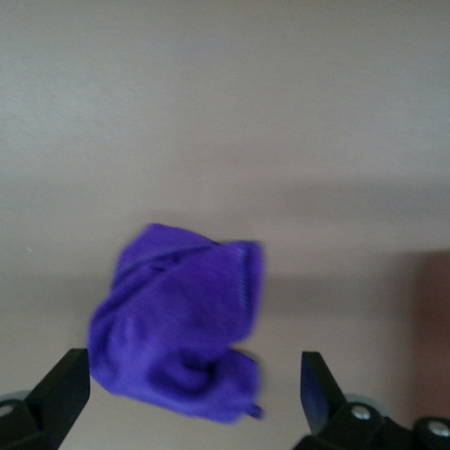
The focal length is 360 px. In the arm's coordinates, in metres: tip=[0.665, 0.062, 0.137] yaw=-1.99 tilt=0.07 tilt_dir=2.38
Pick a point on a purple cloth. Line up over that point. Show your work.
Purple cloth: pixel (184, 299)
Where the gripper would land: (211, 273)
Offset right in the picture ≈ -0.020 m
Offset up in the picture ≈ -0.017 m
Picture right, in the arm's axes = (cos(yaw), sin(yaw)) = (cos(-1.99), sin(-1.99)) = (-0.407, -0.913)
Picture up, in the arm's axes = (-sin(yaw), cos(yaw)) = (0.913, -0.407)
Move = offset right × picture right + offset up × picture up = -0.020 × (-0.407, -0.913) + (-0.017) × (0.913, -0.407) = (-0.007, 0.025) m
New position = tip + move = (0.665, 0.062) + (-0.007, 0.025) = (0.658, 0.087) m
Length of the move = √((-0.007)² + 0.025²) = 0.026 m
Lined up before moving (within 0.02 m)? 0.026 ≥ 0.02, so no
